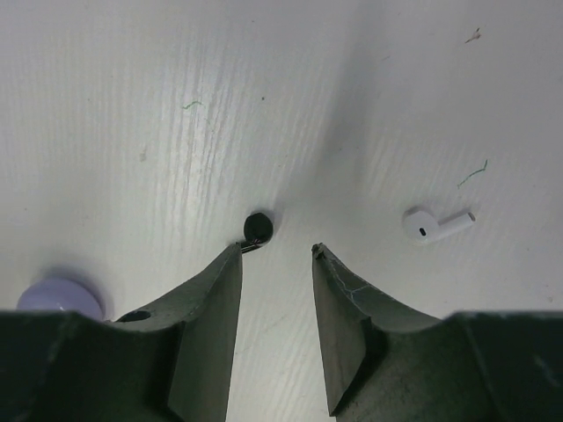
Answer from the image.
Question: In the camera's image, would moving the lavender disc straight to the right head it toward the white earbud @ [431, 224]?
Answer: yes

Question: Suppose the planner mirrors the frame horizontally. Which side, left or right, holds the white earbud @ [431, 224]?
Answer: left

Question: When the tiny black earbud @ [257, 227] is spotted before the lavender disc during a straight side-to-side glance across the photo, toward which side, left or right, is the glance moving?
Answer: left

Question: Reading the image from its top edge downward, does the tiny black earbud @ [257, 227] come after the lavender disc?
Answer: no

